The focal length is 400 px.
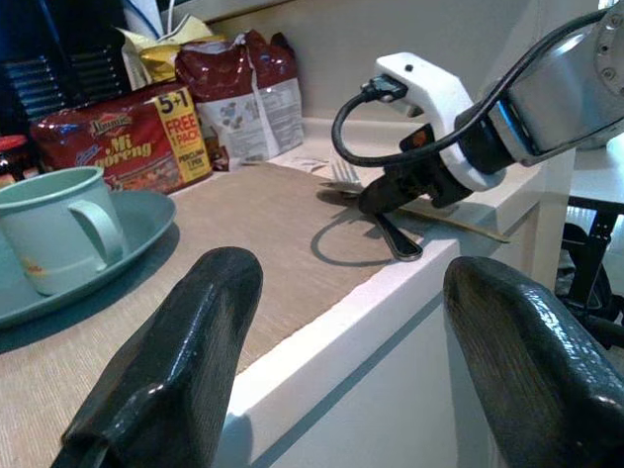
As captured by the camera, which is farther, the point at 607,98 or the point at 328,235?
the point at 328,235

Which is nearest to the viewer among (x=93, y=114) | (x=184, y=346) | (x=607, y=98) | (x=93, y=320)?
(x=184, y=346)

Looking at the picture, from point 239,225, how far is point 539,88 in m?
0.273

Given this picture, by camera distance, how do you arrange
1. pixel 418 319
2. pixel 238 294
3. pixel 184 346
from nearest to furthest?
1. pixel 184 346
2. pixel 238 294
3. pixel 418 319

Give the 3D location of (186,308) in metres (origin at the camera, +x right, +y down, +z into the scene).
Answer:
(-0.022, 0.013, 0.070)

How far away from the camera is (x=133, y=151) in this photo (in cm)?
48.3

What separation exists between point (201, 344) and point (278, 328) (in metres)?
0.189

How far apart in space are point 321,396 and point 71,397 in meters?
0.141

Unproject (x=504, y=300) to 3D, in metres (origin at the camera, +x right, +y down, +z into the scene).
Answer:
(0.036, 0.012, 0.074)

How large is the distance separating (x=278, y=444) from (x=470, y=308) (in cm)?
20.2

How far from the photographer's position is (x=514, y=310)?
2.80 inches

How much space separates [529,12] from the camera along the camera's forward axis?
365mm

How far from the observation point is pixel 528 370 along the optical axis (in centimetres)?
6.5

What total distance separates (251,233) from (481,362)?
0.306 m

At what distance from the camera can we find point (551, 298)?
71mm

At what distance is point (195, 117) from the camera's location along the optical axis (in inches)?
20.87

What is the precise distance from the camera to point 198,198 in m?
0.485

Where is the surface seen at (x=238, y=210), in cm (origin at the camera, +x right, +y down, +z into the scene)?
(-7.9, -2.5, 43.0)

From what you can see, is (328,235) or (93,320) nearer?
(93,320)

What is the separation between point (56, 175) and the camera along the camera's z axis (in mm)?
342

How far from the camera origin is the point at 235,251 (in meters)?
0.093

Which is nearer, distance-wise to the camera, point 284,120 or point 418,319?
point 418,319

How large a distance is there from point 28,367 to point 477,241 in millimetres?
338
